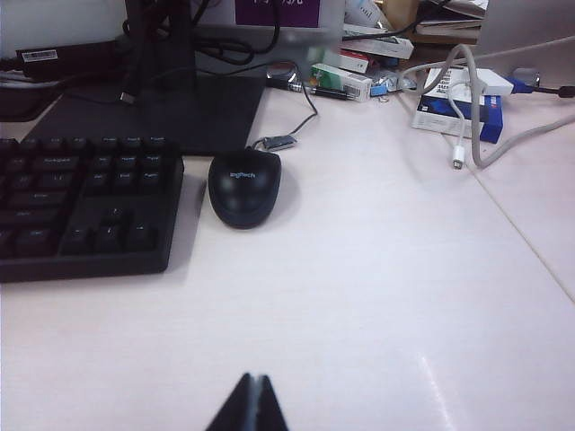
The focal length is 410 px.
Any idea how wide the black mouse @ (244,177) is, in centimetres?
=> ~5.6 cm
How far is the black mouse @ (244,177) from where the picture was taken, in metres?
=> ~0.329 m
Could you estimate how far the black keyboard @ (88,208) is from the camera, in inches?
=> ~11.5 in
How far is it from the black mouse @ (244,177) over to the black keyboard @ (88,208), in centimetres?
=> ~11.6 cm
